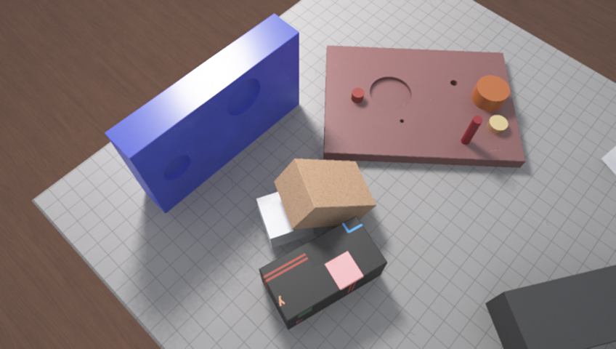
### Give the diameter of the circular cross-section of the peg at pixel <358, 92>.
1.3 cm

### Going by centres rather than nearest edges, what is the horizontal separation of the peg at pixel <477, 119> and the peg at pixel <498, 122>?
4.0 cm

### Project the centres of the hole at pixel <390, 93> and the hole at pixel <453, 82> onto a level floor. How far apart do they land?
7.4 cm

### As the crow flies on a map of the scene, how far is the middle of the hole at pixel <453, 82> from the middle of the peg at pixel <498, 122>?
6.9 cm

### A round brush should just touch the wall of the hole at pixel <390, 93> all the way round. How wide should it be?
4.6 cm

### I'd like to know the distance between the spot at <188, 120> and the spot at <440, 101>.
27.5 cm

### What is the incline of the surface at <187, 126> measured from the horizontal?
90°

